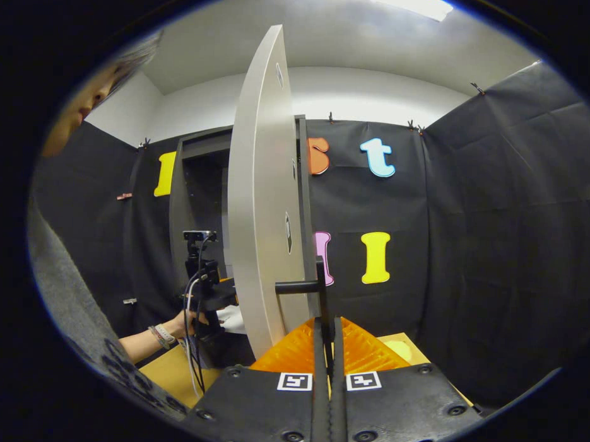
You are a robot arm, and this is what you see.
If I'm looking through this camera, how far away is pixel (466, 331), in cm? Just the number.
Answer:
54.1
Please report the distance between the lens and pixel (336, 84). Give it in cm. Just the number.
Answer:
114.2
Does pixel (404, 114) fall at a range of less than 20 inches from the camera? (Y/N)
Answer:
N
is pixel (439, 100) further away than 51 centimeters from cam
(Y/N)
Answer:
Y
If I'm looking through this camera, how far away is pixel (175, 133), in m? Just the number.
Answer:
1.227
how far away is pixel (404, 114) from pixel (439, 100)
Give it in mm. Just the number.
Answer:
492
